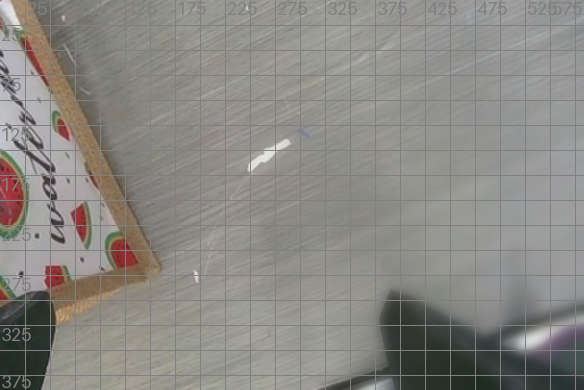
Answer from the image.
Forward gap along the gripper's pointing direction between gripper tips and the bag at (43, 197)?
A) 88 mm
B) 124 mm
B) 124 mm
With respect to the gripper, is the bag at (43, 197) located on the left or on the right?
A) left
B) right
A) left
